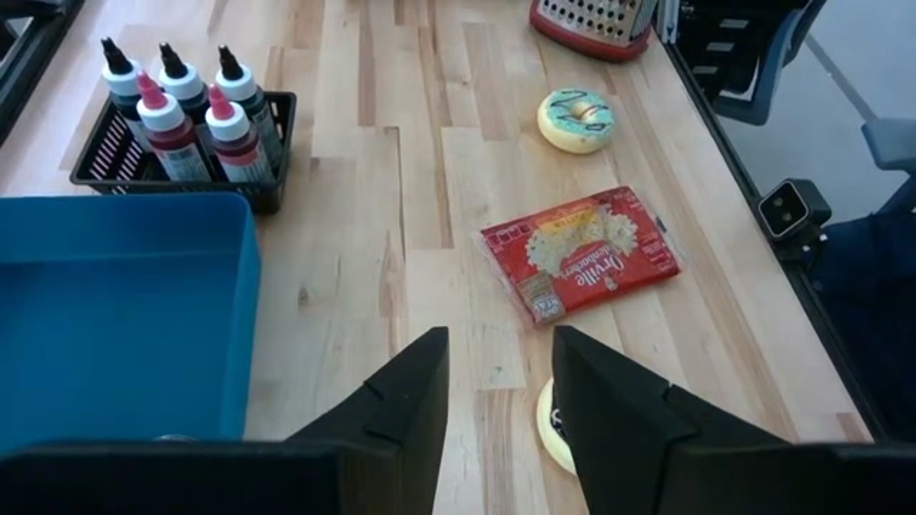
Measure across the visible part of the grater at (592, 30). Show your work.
Physical span ≈ 14.2 cm
Edges: (538, 30), (650, 30)
Apparent span = 650 - 538 = 112 px
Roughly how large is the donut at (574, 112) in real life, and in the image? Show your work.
Physical span ≈ 7.8 cm
Edges: (538, 120), (613, 120)
Apparent span = 613 - 538 = 75 px
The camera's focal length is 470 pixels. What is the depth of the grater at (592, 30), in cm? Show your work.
Depth = focal length × physical span / apparent span = 470 × 14.2 / 112 = 59.6 cm
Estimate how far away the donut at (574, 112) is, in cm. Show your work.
Depth = focal length × physical span / apparent span = 470 × 7.8 / 75 = 48.9 cm
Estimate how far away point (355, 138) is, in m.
0.474
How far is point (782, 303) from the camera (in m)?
0.421
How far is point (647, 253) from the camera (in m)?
0.416
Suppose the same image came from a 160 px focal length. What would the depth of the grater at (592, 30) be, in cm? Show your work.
Depth = focal length × physical span / apparent span = 160 × 14.2 / 112 = 20.3 cm
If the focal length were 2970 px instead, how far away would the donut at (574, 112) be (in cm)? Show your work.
Depth = focal length × physical span / apparent span = 2970 × 7.8 / 75 = 308.9 cm
